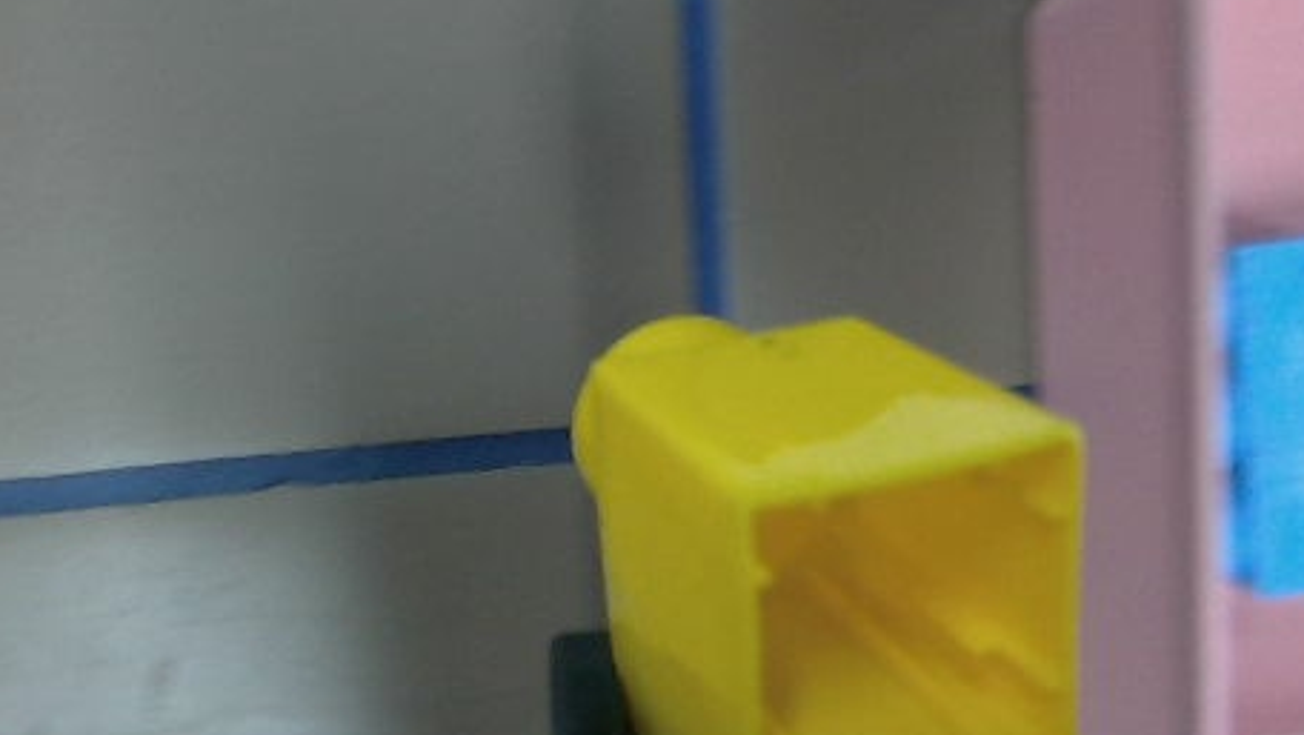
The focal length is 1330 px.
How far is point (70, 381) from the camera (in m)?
0.367
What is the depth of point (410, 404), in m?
0.375
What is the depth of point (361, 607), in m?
0.373
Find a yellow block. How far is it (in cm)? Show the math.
Pixel: (842, 521)
Edge pixels: (614, 634), (1075, 552)
Size in pixels = √((1075 − 614)² + (634 − 552)²) = 468 px
Physical size ≈ 4.5 cm
Distance = focal length × physical size ÷ size in pixels = 1330 × 4.5 ÷ 468 = 12.8 cm
